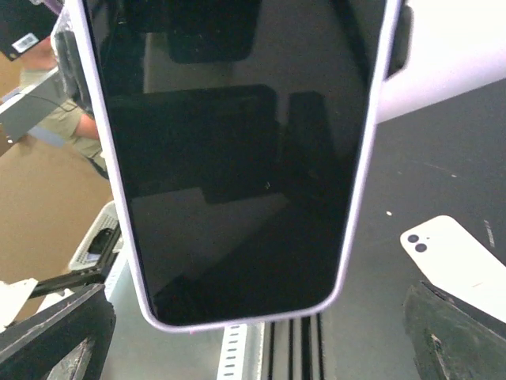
**Question:** whats the distance to the phone at pixel column 238, row 165 from the gripper fingers
(Unit: cm) Use a full sentence.
**Answer:** Right now, the phone at pixel column 238, row 165 is 4.1 centimetres from the gripper tips.

